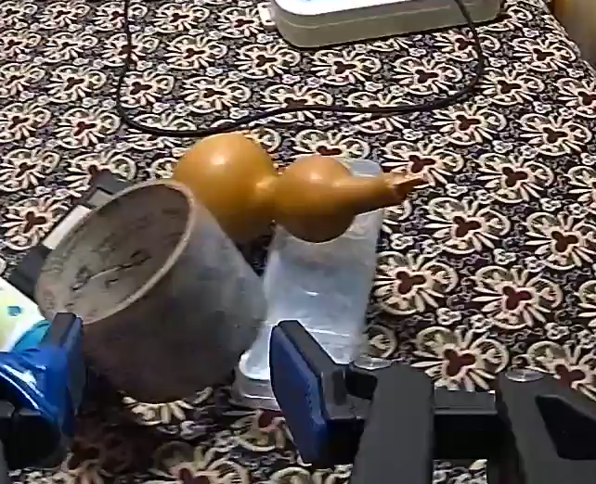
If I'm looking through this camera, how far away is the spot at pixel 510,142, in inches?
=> Its depth is about 16 inches.
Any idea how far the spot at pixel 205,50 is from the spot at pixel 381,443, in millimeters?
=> My estimate is 428 millimeters.
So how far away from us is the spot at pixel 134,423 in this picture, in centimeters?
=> Close to 30 centimeters.
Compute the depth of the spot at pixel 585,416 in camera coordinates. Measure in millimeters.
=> The depth is 82 millimeters.
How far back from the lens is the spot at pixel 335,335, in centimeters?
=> 30 centimeters or so.
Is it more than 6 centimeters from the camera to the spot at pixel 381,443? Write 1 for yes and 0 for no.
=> 1
